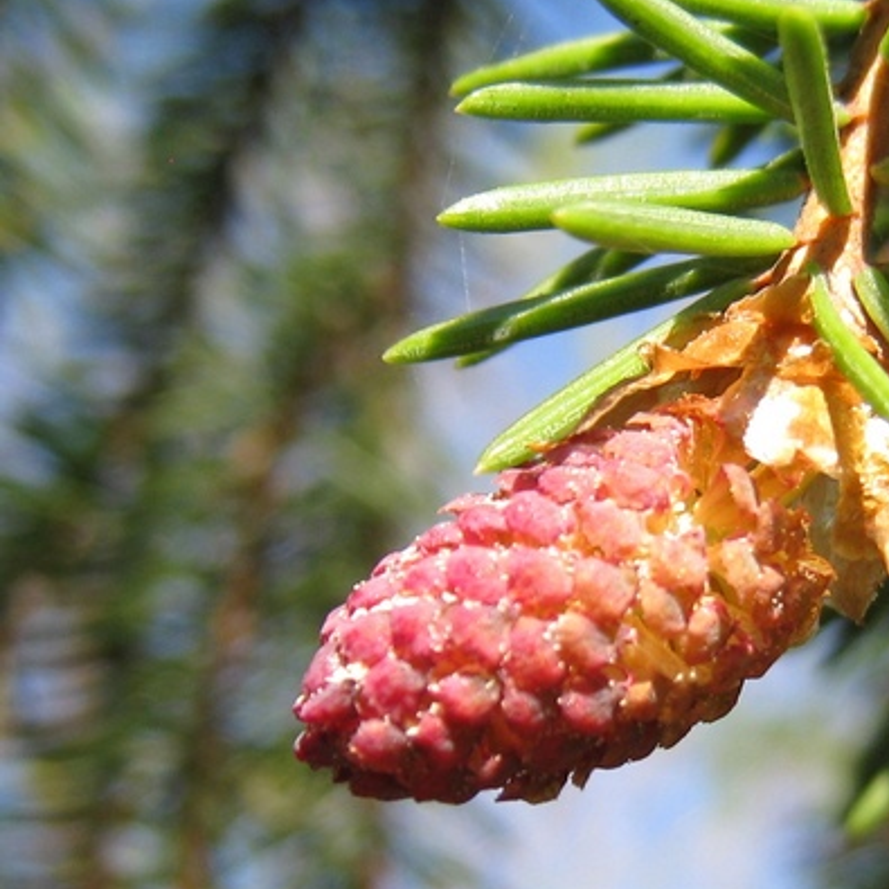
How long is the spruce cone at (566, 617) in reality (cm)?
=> ~1.9 cm
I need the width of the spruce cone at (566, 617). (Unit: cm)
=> ~1.0 cm
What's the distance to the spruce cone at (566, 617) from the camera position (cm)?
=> ~8.7 cm
